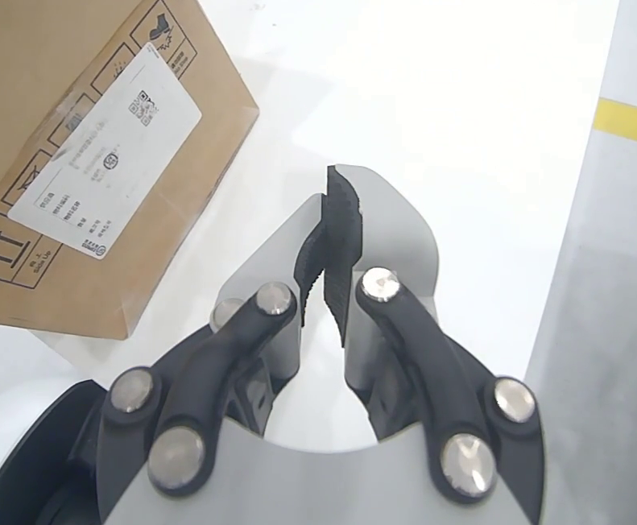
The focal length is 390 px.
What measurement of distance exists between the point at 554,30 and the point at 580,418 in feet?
2.51

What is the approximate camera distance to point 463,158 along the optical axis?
301 mm

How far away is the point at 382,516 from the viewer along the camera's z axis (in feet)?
0.20

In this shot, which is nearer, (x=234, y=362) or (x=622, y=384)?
(x=234, y=362)

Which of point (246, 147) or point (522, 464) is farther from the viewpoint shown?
point (246, 147)

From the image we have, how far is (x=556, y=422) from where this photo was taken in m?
0.79

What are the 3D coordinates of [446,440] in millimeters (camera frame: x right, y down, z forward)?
(20, 28, 65)

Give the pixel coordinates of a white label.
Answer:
(102, 153)

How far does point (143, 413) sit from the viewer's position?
0.243 ft

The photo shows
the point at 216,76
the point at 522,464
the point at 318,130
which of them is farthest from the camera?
the point at 318,130

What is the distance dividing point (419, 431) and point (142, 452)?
4.7 centimetres

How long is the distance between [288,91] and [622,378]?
2.866ft

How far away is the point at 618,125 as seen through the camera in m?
0.90

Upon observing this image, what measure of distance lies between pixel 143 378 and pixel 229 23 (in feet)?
1.45

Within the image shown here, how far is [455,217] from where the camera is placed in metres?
0.29

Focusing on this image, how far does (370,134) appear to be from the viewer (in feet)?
1.07

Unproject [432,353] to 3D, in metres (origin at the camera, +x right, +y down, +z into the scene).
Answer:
(0.022, 0.018, 0.078)

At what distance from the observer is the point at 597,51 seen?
29.6 centimetres
